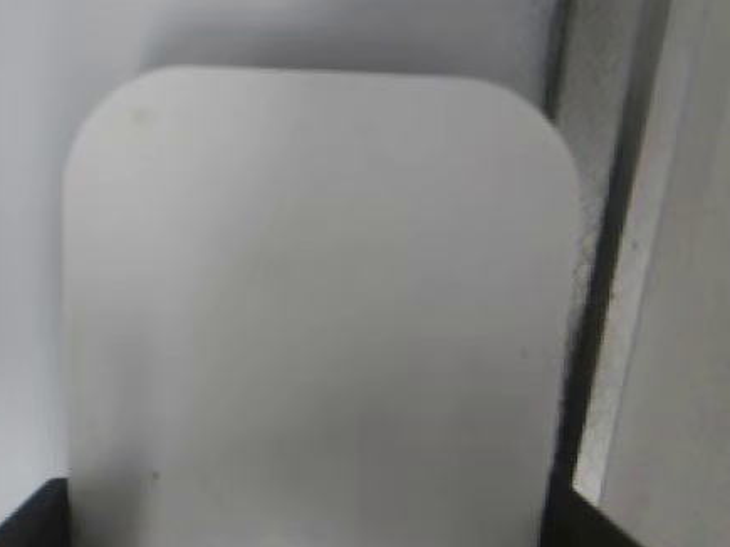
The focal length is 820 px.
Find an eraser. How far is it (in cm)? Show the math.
Position in the image: (318, 319)
Edge pixels: (69, 428), (556, 428)
Size in the image = 556 - 69 = 487 px
Actual size: about 6.1 cm
Distance from the camera = focal length * actual size / size in the image = 820 * 6.1 / 487 = 10.3 cm
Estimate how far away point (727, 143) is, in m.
0.129
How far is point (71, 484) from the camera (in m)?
0.105
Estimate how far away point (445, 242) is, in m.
0.098
